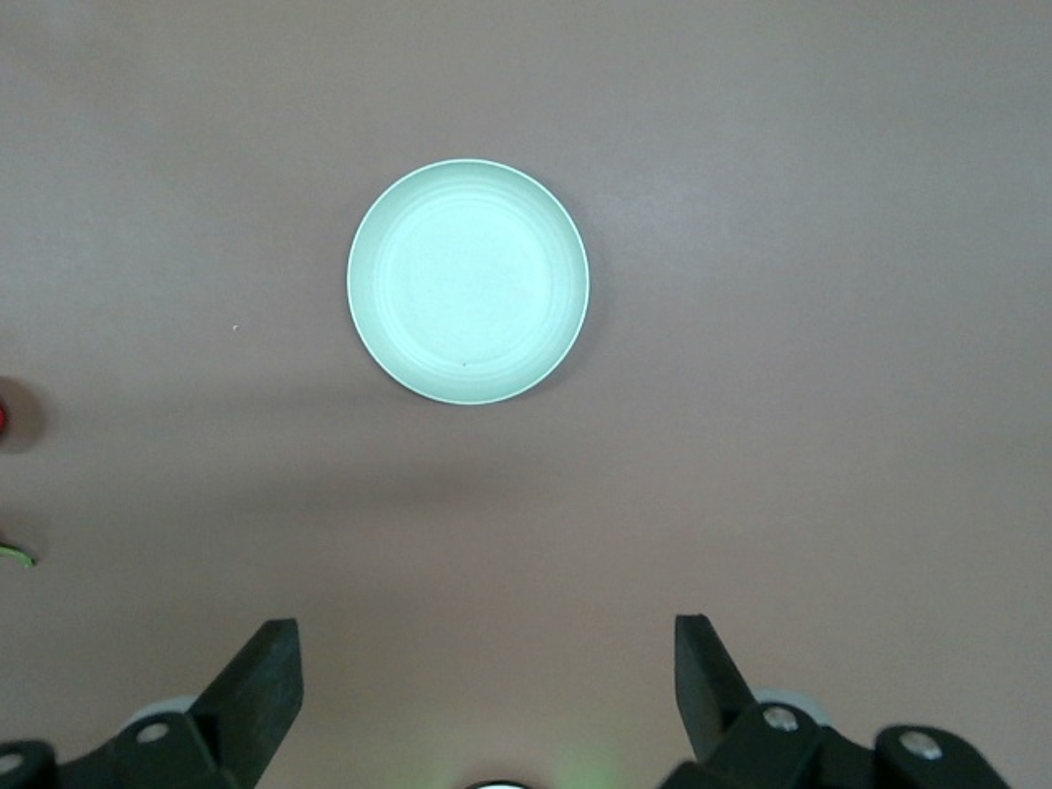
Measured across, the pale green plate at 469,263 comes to 8.8 inches.
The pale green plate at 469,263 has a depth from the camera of 23.8 inches.
